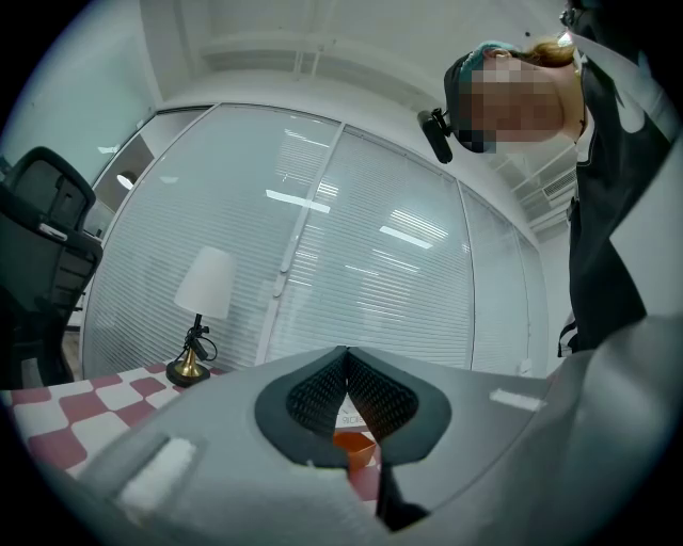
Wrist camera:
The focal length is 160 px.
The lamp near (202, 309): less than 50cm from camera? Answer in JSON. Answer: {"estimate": true}
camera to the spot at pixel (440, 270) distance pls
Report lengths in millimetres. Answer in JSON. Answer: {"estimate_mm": 820}
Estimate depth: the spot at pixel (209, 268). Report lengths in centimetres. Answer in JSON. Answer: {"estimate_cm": 35.2}
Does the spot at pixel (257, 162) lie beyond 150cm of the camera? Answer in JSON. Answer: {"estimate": false}
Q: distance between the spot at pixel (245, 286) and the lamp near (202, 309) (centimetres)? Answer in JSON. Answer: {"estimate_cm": 24.7}
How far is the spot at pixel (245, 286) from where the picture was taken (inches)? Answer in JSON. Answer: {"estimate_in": 22.2}
